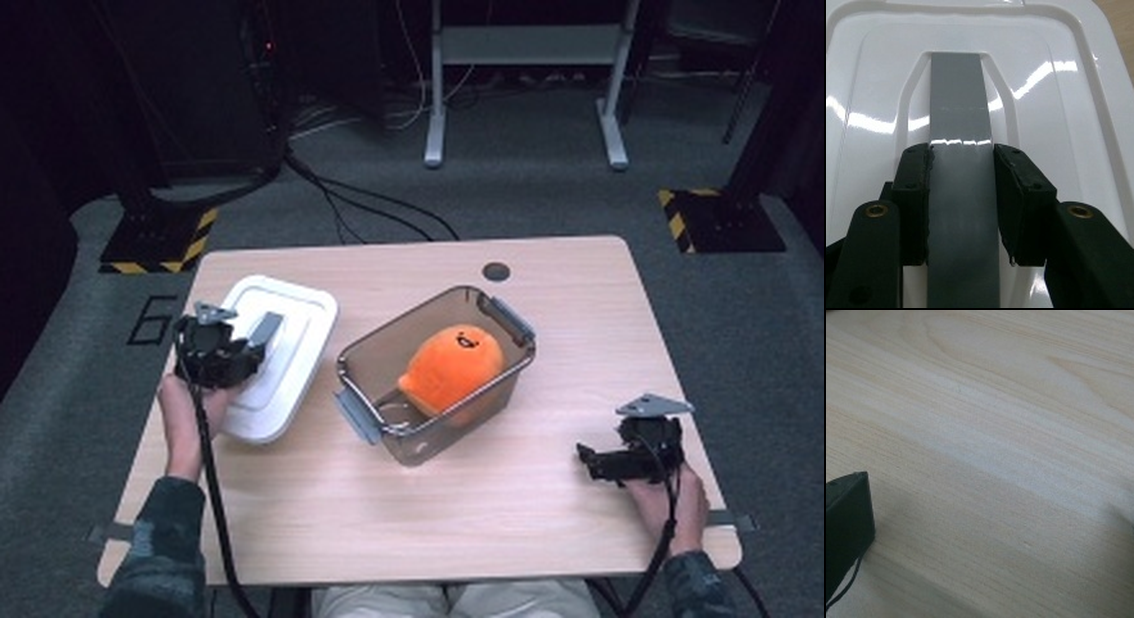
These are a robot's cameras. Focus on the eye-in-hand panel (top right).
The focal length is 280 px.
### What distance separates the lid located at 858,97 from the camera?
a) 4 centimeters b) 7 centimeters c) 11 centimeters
c

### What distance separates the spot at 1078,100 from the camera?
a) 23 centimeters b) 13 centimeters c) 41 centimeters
b

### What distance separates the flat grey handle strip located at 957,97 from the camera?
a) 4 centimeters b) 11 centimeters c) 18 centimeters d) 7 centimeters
b

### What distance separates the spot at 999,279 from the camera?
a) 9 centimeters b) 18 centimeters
a

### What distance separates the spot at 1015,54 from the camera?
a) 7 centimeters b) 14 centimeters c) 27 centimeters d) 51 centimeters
b

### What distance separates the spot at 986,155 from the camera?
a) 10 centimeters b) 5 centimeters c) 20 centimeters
a

